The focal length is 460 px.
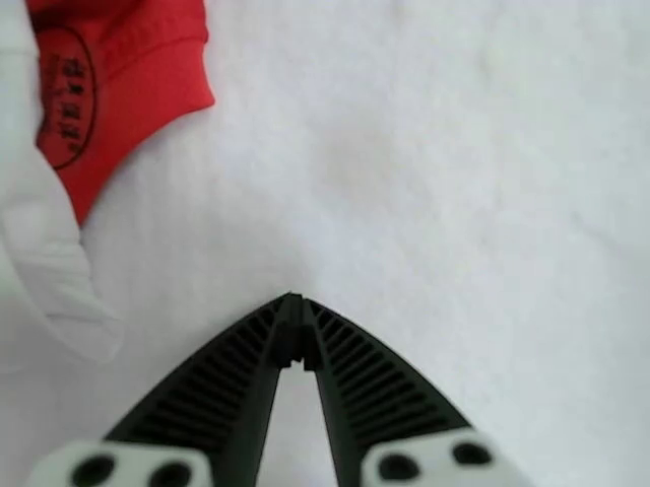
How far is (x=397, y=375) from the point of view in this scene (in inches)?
3.81

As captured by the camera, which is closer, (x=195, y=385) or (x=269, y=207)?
(x=195, y=385)

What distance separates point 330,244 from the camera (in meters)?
0.122

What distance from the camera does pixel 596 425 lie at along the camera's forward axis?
12.7 cm

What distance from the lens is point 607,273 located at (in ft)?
0.388

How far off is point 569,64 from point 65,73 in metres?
0.115

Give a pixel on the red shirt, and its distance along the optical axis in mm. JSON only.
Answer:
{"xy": [103, 92], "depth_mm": 103}

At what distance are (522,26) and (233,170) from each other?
0.078m

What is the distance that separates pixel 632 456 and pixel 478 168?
9.2cm

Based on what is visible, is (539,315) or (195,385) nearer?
(195,385)

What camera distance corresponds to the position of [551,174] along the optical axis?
11.5 centimetres

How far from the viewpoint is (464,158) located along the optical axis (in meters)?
0.116

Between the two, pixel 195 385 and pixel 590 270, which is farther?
pixel 590 270

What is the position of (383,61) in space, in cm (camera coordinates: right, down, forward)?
(1.4, -4.5, 11.2)

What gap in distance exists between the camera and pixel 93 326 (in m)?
0.123

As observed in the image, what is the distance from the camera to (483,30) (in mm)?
109

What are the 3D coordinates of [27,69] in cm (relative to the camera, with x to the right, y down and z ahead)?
(-5.9, -3.5, 9.1)

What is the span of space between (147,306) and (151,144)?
0.045 meters
